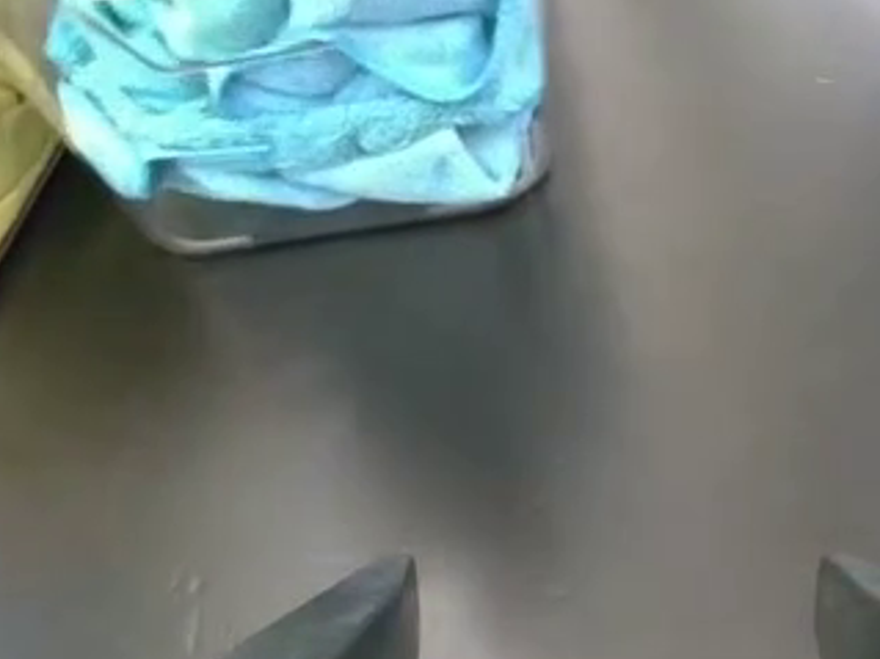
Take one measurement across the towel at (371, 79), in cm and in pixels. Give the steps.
Actual size: about 13.5 cm
Opposite edges: (62, 79), (542, 79)
Apparent size = 542 - 62 = 480 px
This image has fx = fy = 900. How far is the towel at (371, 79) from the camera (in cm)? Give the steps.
Depth = focal length * actual size / apparent size = 900 * 13.5 / 480 = 25.3 cm
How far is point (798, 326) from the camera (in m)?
0.250
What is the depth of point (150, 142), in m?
0.258
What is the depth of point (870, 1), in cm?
33.2
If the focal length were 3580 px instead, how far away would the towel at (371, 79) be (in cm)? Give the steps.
Depth = focal length * actual size / apparent size = 3580 * 13.5 / 480 = 100.7 cm
